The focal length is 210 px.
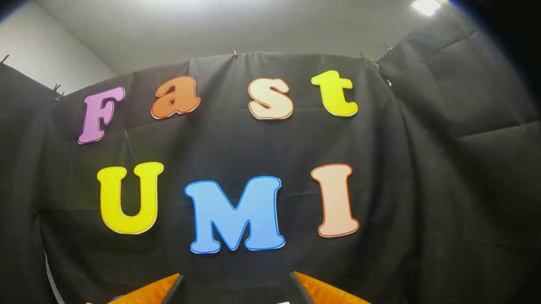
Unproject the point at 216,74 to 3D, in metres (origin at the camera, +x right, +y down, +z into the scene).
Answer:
(-0.250, -0.461, 1.005)

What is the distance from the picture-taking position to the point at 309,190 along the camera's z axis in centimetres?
86.8

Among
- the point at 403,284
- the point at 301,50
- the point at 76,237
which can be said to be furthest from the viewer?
the point at 301,50

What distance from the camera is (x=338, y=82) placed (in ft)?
3.63

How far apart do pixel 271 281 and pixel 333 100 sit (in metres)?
1.01

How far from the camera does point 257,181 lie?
84.7 centimetres

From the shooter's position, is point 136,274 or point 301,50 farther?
point 301,50

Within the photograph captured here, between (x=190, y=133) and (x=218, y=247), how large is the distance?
1.839 ft

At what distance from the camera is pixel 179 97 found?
0.95 meters

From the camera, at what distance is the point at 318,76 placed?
1.10m

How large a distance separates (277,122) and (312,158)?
237 mm

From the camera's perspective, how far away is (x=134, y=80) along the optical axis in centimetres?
97.3

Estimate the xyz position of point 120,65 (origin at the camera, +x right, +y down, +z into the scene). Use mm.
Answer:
(-1503, -1178, 1730)

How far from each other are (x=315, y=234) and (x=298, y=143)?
0.45 metres

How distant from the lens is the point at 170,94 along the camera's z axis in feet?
3.14

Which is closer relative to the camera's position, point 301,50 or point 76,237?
point 76,237

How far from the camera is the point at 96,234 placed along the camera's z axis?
0.67 meters

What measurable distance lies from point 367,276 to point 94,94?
1.85 meters

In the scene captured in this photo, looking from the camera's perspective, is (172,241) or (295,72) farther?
(295,72)

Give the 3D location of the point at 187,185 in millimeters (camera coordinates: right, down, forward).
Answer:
(-335, 147, 811)

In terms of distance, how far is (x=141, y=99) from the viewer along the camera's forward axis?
93.3 centimetres

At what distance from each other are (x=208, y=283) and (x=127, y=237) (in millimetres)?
421

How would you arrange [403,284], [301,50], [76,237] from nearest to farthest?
[76,237] → [403,284] → [301,50]
